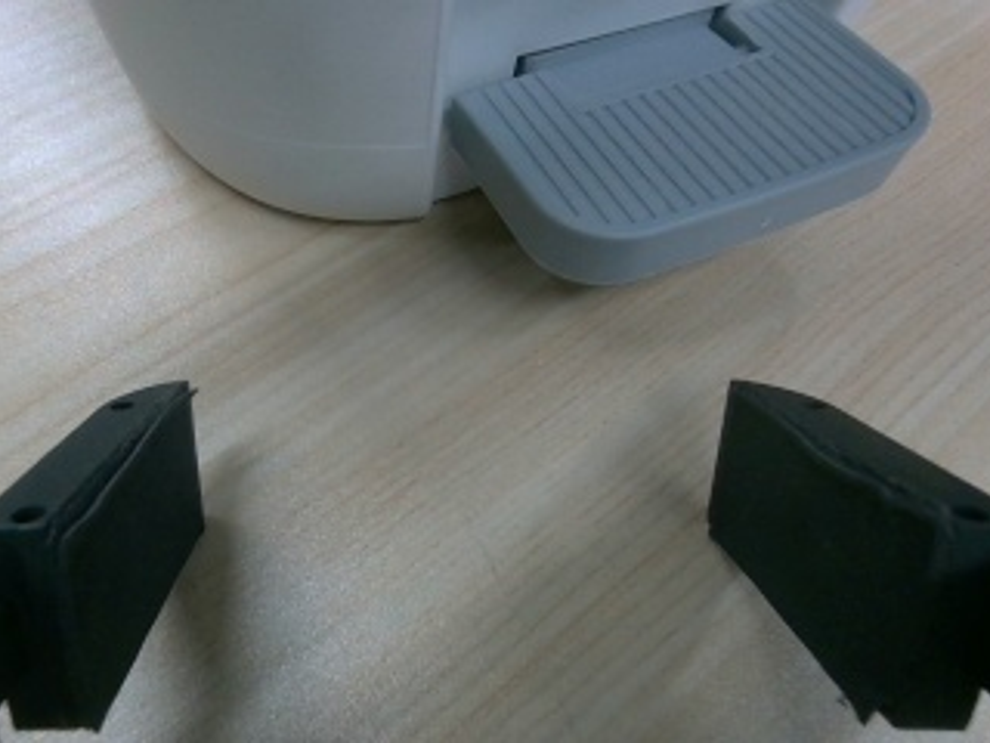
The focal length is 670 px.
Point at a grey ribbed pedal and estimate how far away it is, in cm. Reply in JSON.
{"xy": [682, 131], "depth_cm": 10.3}
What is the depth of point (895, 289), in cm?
12.7
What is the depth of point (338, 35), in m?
0.093
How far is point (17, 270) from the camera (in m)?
0.126
